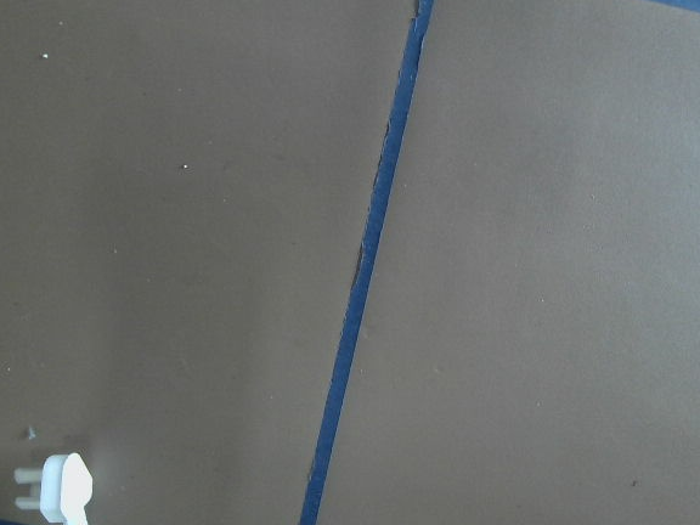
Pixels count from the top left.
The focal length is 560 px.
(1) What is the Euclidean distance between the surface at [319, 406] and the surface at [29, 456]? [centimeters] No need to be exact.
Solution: About 18 centimeters
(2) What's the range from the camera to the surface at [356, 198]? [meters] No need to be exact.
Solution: About 0.33 meters
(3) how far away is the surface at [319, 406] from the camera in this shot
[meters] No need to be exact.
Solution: About 0.35 meters
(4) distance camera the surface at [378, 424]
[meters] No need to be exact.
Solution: About 0.35 meters
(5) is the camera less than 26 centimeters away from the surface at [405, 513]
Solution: No
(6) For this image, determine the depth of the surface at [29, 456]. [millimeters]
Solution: About 350 millimeters
